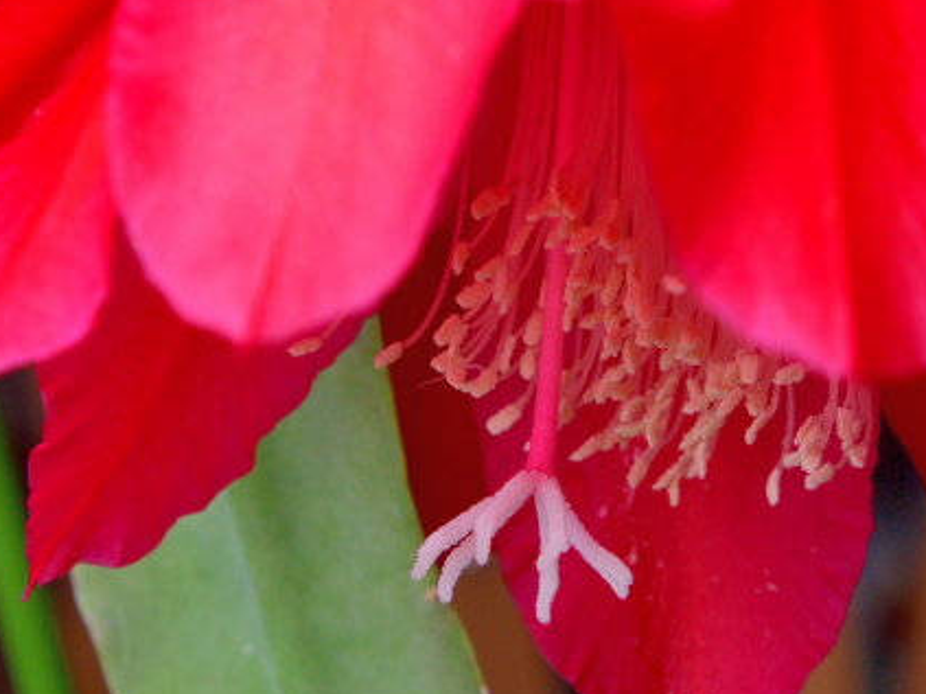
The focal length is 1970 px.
Q: For this image, determine the depth of the flower center at column 611, row 303.
A. 1.4 inches
B. 5.6 inches
C. 0.7 inches
D. 2.8 inches
A: B
